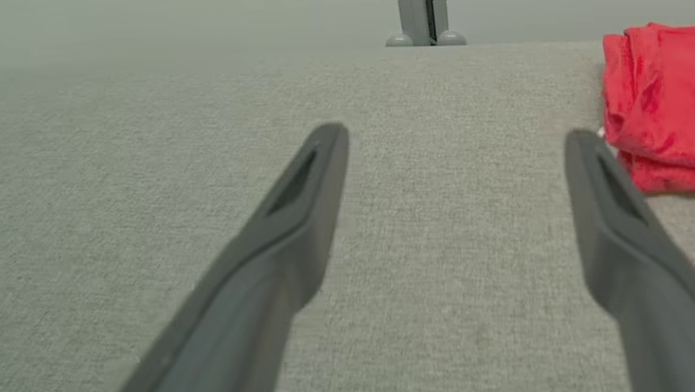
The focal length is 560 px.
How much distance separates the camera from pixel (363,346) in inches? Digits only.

8.8

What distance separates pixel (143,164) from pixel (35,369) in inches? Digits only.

5.0

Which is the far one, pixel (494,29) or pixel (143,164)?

pixel (494,29)

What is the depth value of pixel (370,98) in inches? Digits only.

14.3

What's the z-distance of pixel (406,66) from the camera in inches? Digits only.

15.7

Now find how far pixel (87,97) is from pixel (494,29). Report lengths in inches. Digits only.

18.4

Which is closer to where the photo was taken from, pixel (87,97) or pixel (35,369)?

pixel (35,369)

